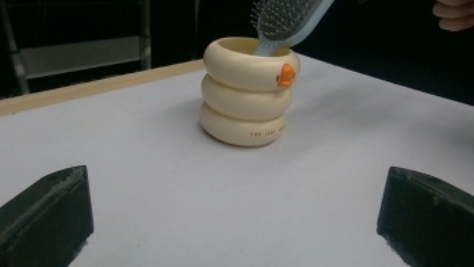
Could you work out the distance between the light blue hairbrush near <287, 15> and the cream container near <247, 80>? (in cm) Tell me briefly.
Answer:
From the light blue hairbrush near <287, 15> to the cream container near <247, 80> it is 8.6 centimeters.
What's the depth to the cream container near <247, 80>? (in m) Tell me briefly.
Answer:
The estimated depth of the cream container near <247, 80> from the camera is 0.284 meters.
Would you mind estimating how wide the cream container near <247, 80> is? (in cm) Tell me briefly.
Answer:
A gripper closing on the cream container near <247, 80> needs an opening of about 9.7 centimeters.
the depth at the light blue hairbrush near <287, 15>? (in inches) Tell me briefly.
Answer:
The light blue hairbrush near <287, 15> appears at a camera distance of 11.9 inches.
